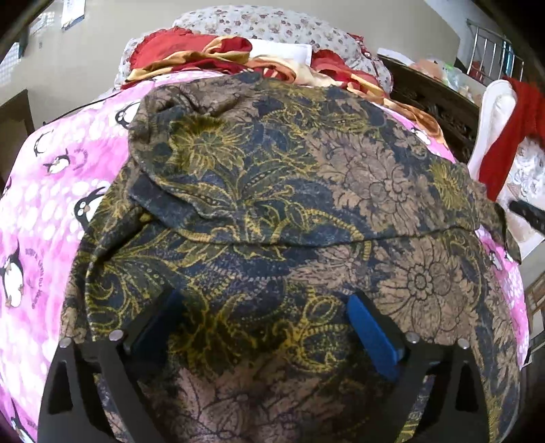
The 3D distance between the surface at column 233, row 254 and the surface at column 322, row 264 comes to 54 mm.
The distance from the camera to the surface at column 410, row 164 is 203 mm.
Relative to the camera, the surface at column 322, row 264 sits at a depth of 125 mm.
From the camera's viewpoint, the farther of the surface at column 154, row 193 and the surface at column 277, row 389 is the surface at column 154, row 193.
